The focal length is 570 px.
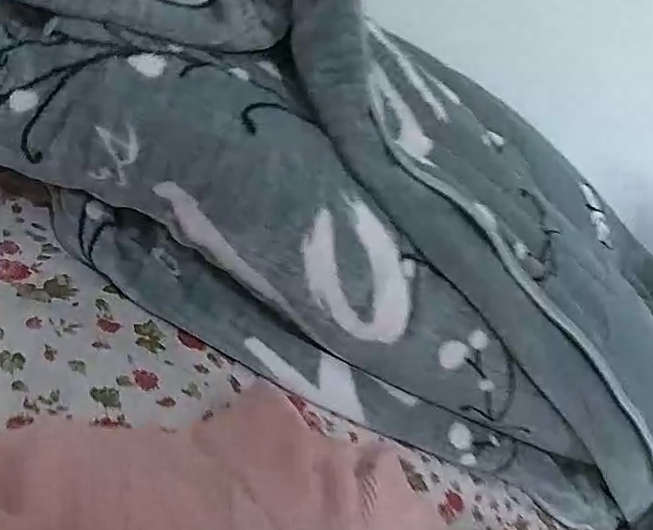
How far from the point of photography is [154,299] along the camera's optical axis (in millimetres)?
328

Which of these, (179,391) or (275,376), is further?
(275,376)

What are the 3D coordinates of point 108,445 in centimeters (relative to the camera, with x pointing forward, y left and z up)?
(22.9, 9.6, -7.8)

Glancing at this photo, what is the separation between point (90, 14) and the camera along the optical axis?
269 millimetres

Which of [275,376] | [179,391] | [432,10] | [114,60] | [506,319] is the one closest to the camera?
[114,60]

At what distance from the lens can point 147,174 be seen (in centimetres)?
28.4

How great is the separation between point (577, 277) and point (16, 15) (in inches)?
17.35

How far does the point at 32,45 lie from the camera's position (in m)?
0.257

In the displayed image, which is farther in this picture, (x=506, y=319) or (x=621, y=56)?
(x=621, y=56)

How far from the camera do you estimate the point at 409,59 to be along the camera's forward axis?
0.478 meters

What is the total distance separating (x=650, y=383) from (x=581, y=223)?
8.19 inches

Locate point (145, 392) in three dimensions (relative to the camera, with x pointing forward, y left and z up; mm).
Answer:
(284, 95, -65)

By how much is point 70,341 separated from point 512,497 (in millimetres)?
380

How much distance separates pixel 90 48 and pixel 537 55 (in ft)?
1.730

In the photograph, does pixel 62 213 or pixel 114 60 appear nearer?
pixel 114 60

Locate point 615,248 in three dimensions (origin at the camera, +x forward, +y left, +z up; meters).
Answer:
(0.683, -0.375, 0.046)

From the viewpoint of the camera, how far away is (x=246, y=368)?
35.3 centimetres

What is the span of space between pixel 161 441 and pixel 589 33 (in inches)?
25.77

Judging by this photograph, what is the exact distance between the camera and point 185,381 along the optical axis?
0.308 metres

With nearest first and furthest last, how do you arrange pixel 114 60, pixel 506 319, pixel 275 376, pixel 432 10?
1. pixel 114 60
2. pixel 275 376
3. pixel 506 319
4. pixel 432 10

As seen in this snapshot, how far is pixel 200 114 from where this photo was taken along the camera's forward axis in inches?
11.21

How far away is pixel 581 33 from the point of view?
23.83 inches

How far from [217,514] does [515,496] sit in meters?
0.323
